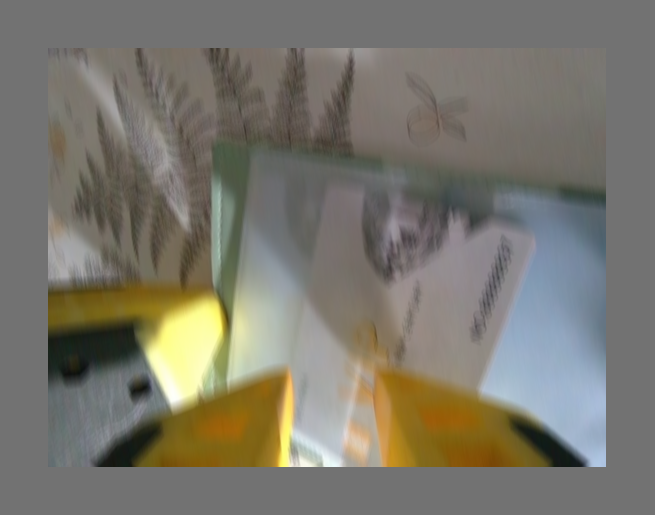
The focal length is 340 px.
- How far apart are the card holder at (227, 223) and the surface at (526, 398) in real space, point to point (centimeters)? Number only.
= 10.7
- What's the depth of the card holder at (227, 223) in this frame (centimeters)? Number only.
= 12.5
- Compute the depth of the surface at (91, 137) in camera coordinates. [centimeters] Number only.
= 15.8
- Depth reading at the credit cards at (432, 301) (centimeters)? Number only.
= 8.7
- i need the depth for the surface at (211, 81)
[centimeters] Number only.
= 12.3
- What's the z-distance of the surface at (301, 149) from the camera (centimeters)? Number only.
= 10.9
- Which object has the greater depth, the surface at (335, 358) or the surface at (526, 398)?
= surface at (335, 358)
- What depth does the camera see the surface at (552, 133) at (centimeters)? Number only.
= 8.2
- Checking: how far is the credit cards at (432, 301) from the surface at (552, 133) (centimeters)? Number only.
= 5.0
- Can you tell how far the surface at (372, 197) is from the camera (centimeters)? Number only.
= 9.4
